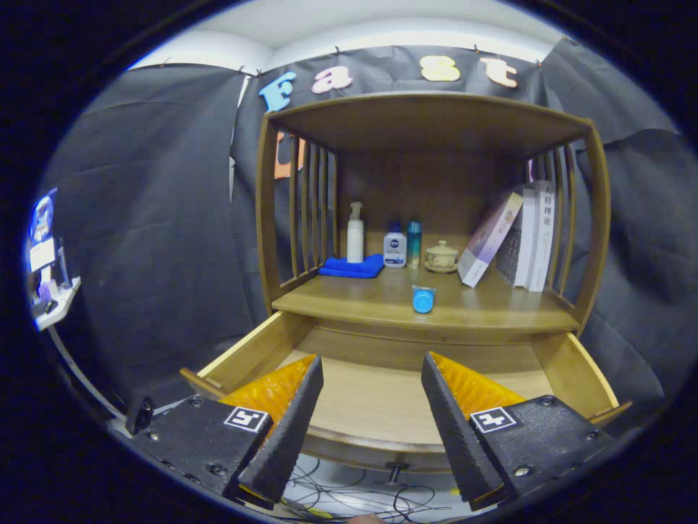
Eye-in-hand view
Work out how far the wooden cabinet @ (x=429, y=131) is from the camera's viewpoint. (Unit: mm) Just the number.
402
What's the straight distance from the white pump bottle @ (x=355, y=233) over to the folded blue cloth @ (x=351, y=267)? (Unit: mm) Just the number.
128
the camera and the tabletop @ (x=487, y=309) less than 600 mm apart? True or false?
true
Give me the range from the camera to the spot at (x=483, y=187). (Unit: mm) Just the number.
526
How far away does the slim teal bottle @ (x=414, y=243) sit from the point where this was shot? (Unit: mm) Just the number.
605
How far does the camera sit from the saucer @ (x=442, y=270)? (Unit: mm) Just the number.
543
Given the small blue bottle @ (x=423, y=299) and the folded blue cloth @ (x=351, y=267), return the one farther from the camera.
folded blue cloth
